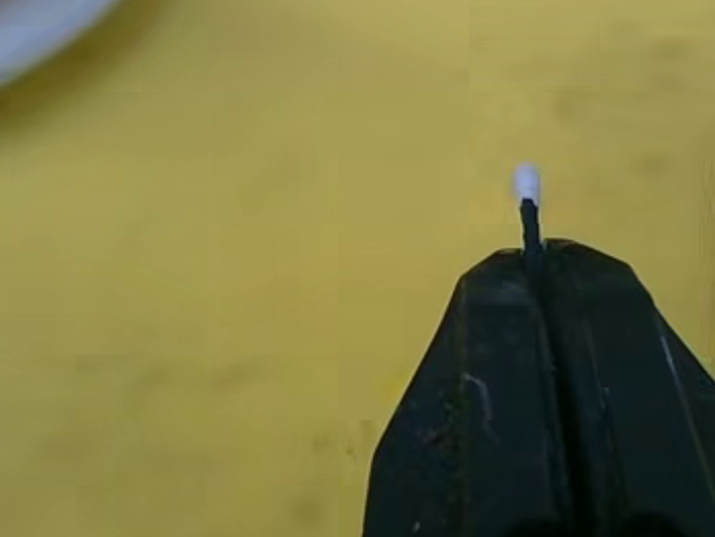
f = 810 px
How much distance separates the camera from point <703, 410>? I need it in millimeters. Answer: 66 mm
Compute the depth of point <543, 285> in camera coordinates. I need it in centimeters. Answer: 8.2 cm
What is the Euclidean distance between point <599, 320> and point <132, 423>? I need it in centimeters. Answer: 7.9 cm
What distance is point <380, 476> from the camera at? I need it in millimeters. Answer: 67 mm
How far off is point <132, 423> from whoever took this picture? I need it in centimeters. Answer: 12.7 cm
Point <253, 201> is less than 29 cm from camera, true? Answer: yes
